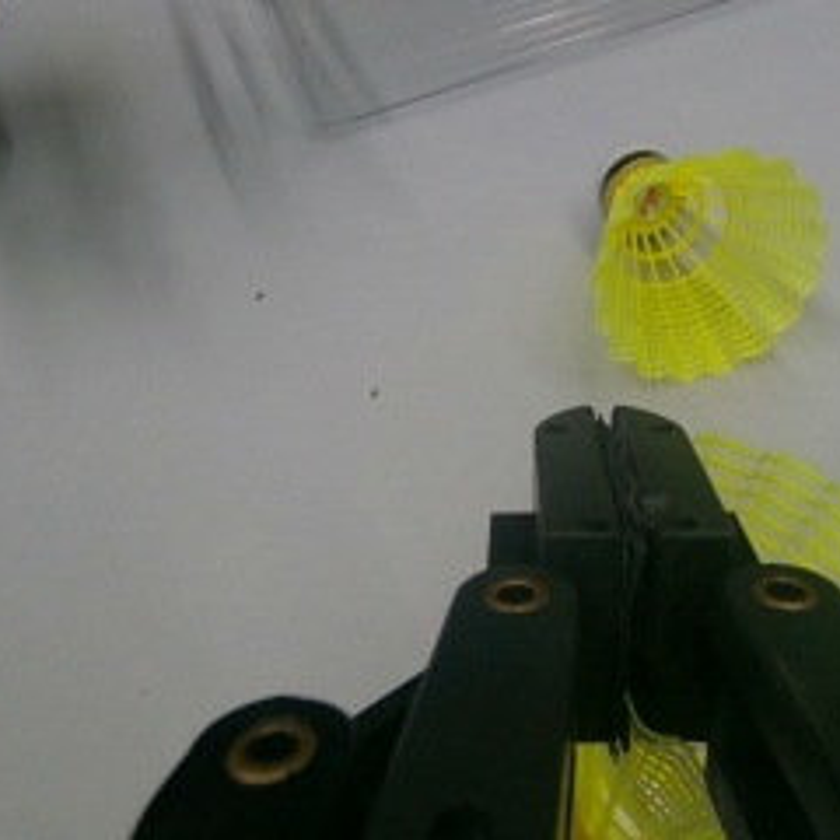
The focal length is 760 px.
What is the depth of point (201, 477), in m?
0.210
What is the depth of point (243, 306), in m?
0.248
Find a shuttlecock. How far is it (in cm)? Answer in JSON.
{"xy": [715, 232], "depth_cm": 23.2}
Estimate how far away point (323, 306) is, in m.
0.245
